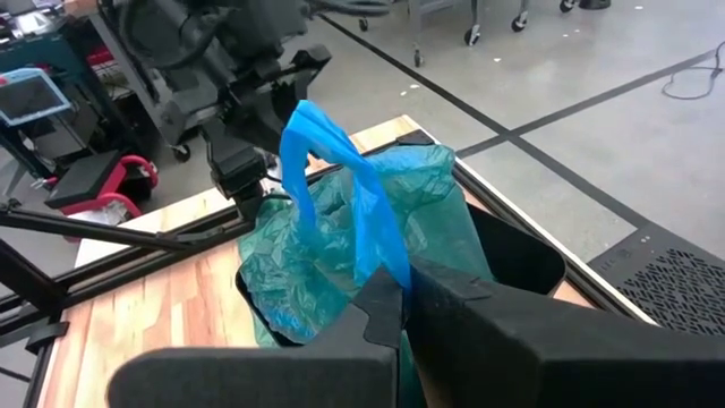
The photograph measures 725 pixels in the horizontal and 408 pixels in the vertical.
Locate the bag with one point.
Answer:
[339,194]

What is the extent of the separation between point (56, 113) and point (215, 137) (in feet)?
7.06

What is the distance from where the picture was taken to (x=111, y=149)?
93.49 inches

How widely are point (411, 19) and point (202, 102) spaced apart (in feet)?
10.15

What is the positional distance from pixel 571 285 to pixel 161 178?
7.895 feet

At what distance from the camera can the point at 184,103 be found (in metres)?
0.27

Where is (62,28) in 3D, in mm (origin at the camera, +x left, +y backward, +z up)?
(1538, -1852, 904)

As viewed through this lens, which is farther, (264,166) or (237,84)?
(264,166)

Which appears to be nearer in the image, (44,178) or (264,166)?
(264,166)

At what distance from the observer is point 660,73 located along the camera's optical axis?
90.14 inches

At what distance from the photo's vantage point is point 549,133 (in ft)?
6.68

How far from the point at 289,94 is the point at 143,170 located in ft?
6.99

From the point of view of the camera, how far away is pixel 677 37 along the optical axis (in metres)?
2.57

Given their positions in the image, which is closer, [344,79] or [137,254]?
[137,254]

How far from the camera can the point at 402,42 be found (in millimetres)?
3346

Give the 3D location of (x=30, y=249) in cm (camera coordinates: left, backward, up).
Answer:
(180.3, -195.5, -23.8)

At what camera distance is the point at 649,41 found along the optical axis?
260.5 cm

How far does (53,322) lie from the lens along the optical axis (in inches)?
23.62
